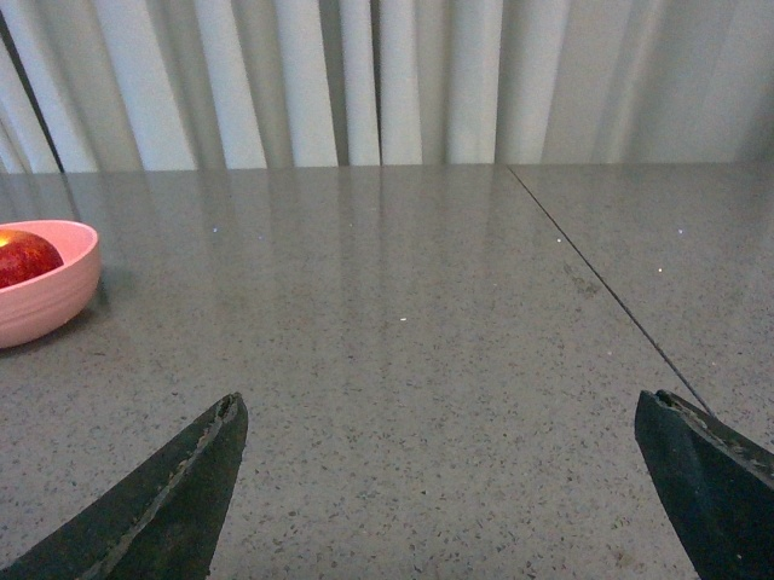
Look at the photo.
[request] Where in the image can you see a bowl?
[reply] column 42, row 296
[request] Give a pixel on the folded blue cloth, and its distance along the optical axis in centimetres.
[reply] I'd need a view that shows the folded blue cloth, and this one doesn't.
